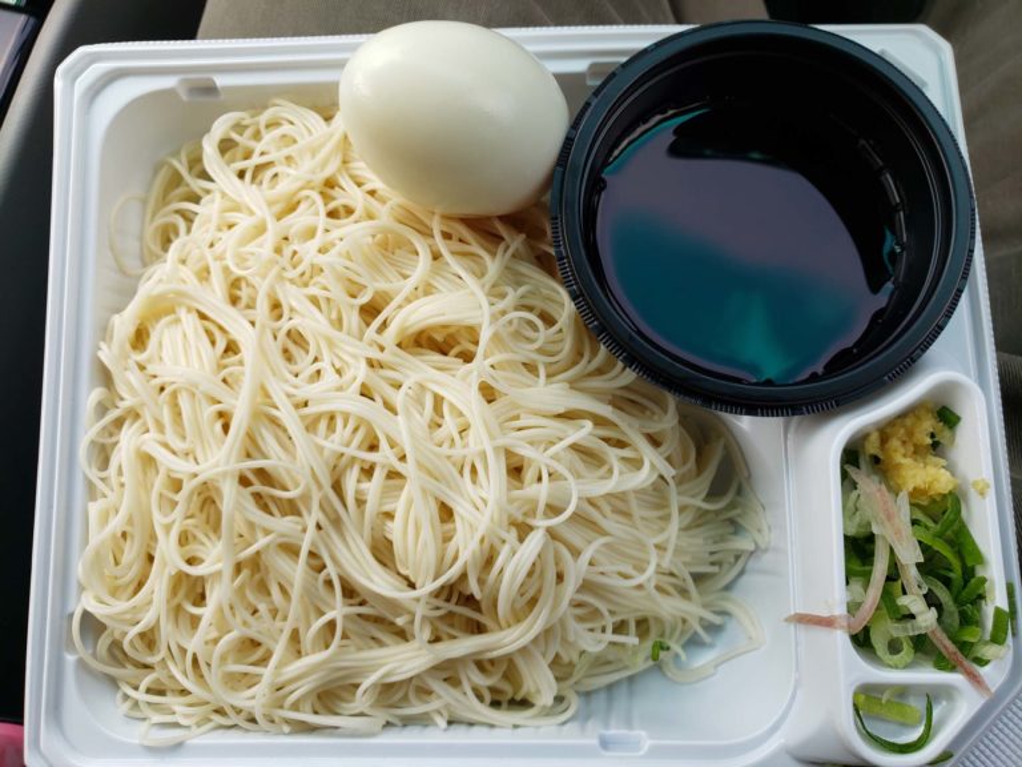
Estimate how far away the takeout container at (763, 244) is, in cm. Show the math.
Edges: (551, 217), (976, 217)
True span: about 11.6 cm
Apparent span = 976 - 551 = 425 px
Focal length: about 770 px
Distance = focal length * true span / apparent span = 770 * 11.6 / 425 = 21.0 cm
